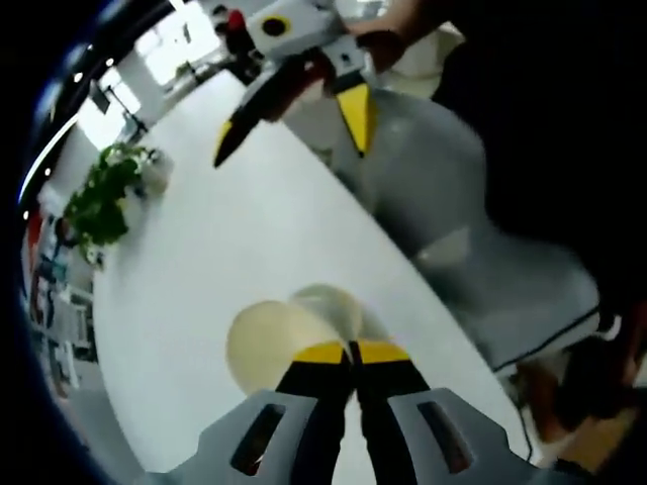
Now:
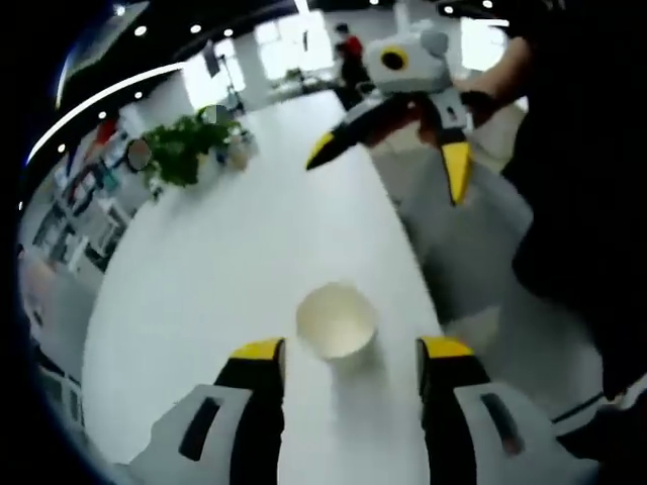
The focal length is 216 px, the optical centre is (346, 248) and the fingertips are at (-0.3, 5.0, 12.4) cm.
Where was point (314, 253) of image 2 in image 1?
[264, 244]
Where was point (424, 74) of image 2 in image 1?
[310, 30]
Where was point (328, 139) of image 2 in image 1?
[227, 130]
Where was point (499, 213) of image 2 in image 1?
[440, 139]
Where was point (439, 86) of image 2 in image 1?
[330, 36]
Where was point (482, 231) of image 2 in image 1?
[426, 162]
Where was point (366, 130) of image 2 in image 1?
[267, 105]
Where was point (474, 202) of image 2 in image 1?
[410, 134]
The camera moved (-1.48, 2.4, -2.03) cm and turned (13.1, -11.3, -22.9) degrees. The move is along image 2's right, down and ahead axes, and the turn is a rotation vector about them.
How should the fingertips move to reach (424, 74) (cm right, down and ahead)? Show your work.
In image 1: (310, 30)
Lens distortion: too large to triangulate
Depth ≈ 14.3 cm
Right of the camera ≈ 7.3 cm
Down from the camera ≈ -16.4 cm
From the fingertips = (right, down, depth) − fingertips = (7.3, -16.4, 14.3) − (-0.3, 5.0, 12.4) = (7.6, -21.4, 1.9) cm
Would closing now pinch that exact spot? no
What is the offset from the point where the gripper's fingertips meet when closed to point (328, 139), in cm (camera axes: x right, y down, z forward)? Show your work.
In image 1: (227, 130)
Lens distortion: too large to triangulate
Depth ≈ 21.4 cm
Right of the camera ≈ -2.0 cm
Down from the camera ≈ -11.9 cm
From the fingertips = (right, down, depth) − fingertips = (-2.0, -11.9, 21.4) − (-0.3, 5.0, 12.4) = (-1.7, -16.9, 9.0) cm
Would closing now pinch that exact spot? no
